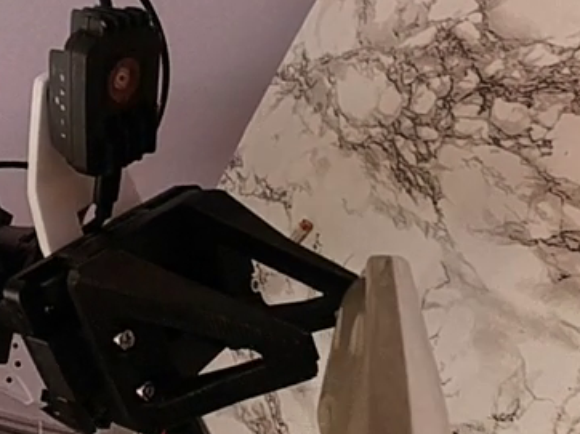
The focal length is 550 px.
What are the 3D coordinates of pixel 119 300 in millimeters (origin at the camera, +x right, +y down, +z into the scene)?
(-53, 26, 165)

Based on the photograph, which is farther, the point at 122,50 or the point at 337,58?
the point at 337,58

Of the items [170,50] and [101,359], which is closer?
[101,359]

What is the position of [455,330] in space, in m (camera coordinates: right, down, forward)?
(0.101, 0.071, 0.326)

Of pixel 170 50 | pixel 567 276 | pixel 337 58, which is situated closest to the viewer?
pixel 567 276

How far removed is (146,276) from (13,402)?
742 millimetres

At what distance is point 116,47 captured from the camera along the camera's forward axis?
168 mm

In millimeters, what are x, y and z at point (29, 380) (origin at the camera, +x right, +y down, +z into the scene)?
(-255, 159, 484)

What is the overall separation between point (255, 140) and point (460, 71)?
30.3 cm

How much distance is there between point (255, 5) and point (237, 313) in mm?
625

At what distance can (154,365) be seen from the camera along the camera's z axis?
0.596 ft

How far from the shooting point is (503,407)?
0.28 metres

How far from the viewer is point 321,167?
0.51 metres

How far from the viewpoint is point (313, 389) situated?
0.41 meters

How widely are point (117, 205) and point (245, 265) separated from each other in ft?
0.19

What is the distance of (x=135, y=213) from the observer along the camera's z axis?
21.4 centimetres

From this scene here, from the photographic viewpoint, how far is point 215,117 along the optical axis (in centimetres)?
72.2

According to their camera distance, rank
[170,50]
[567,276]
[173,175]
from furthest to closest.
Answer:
[173,175]
[170,50]
[567,276]

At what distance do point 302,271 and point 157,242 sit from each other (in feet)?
0.18

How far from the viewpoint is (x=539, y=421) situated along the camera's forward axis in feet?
0.84

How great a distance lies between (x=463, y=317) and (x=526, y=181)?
0.09m

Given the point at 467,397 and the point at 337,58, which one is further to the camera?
the point at 337,58

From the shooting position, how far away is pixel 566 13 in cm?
32.7
